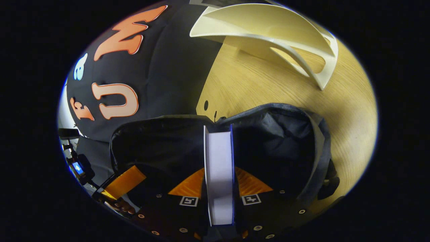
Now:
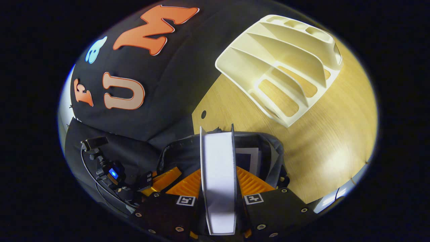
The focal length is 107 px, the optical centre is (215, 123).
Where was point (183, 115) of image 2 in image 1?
[187, 111]
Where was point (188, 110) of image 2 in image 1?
[191, 104]
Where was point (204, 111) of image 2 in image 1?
[206, 101]
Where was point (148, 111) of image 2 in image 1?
[147, 113]
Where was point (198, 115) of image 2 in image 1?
[201, 108]
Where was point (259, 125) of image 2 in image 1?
[275, 99]
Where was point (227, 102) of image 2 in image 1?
[227, 83]
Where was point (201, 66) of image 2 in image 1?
[189, 52]
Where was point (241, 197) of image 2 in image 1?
on the gripper
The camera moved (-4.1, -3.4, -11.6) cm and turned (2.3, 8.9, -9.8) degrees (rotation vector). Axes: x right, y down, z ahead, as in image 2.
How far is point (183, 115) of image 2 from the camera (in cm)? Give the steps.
Match in image 1: (187, 111)
Lens distortion: small
Corrected for the turn = (187, 111) rotated by (-2.3, -8.9, 9.8) degrees = (171, 109)
Disparity in x = 171 - 183 = -12 px
Pixels from centre = 171 - 215 = -44 px
Depth = (focal length * move right - pixels from centre * move ahead) / disparity = (107 * (-4.1) - (-44) * (-11.6)) / (-12) = (-438.7 - 510.4) / (-12) = -949.1 / (-12) = 79.1 cm
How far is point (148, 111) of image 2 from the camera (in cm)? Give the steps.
Match in image 1: (147, 113)
Lens distortion: too large to triangulate
Depth by eye ≈ 61.3 cm
